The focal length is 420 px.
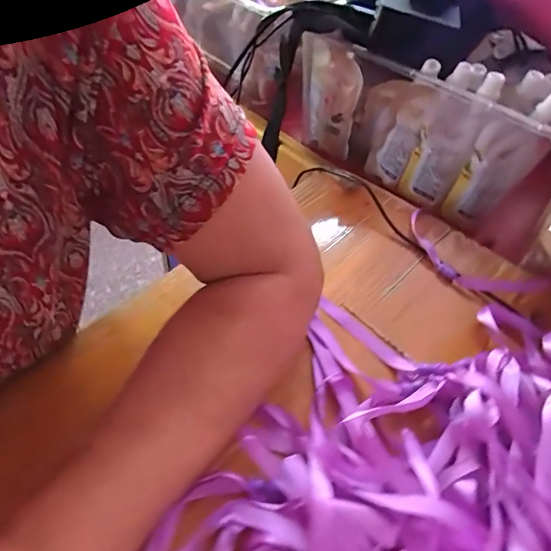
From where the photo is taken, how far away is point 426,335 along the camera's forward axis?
379mm

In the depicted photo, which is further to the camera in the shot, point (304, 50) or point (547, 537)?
point (304, 50)

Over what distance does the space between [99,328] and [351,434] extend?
0.203 m

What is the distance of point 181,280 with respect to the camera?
0.354 m

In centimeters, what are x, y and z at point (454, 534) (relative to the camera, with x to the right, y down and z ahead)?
(8.7, 12.6, 20.6)

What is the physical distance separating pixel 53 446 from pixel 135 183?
0.644 ft

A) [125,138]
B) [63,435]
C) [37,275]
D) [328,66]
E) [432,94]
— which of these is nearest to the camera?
[125,138]

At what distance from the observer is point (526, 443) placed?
0.237 m

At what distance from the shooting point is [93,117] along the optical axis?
0.648ft

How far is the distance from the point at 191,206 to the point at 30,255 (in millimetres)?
86

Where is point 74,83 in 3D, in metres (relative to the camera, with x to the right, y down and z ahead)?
(-0.088, -0.084, 0.186)

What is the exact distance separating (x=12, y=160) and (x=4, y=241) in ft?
0.134

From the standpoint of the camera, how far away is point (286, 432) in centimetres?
26.2

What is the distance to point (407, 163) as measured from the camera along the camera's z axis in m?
0.468

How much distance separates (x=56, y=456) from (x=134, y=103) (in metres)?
0.238

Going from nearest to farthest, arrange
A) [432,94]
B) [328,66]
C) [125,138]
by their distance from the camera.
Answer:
[125,138] < [432,94] < [328,66]

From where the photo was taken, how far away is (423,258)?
14.72 inches

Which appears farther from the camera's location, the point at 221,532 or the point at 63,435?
the point at 63,435

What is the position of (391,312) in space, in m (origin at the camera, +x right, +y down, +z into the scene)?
(0.109, 0.035, 0.399)

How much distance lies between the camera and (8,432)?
280mm

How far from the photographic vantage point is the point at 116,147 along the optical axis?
0.208 m

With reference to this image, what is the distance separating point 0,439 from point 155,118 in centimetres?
23.2

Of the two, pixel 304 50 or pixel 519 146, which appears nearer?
pixel 519 146
